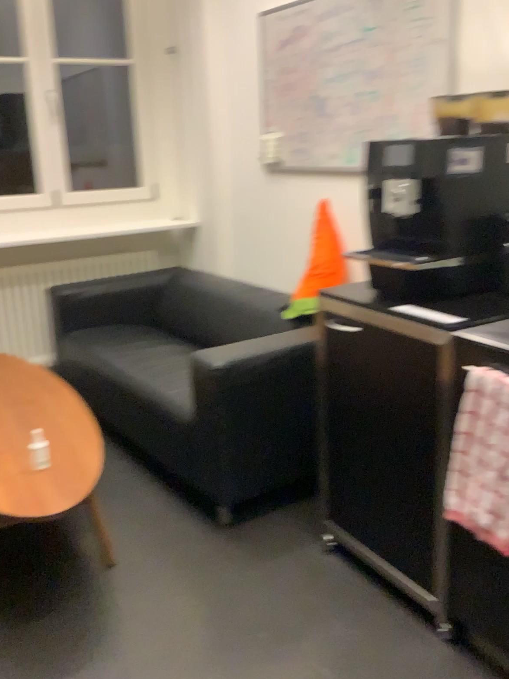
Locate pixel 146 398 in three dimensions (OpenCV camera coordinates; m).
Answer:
(-0.41, 0.22, 2.62)

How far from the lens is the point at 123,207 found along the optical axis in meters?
4.18

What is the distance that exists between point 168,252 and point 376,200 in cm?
239

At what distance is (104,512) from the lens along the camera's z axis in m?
2.66

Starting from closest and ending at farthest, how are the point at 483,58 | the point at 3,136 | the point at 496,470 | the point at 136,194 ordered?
the point at 496,470 < the point at 483,58 < the point at 3,136 < the point at 136,194

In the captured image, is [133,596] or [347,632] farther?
[133,596]

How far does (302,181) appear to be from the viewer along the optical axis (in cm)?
327

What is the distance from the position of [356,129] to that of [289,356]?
104 cm

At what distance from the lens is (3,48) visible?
3.76 metres

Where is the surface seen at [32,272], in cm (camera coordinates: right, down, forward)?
(-123, -37, 384)

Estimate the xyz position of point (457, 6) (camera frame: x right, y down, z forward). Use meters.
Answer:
(0.66, -1.08, 2.23)

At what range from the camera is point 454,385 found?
67.5 inches

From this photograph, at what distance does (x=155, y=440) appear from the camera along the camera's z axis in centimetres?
293

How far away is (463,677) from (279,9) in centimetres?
265

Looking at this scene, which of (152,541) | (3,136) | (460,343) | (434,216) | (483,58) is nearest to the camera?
(460,343)

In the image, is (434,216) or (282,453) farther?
(282,453)

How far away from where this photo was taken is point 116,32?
13.1 ft

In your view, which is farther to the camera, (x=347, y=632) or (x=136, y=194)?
(x=136, y=194)

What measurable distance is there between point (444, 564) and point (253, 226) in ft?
6.94

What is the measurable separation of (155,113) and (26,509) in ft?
8.92

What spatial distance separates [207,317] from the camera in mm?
3381

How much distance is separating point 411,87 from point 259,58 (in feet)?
3.30

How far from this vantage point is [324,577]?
2.25 m
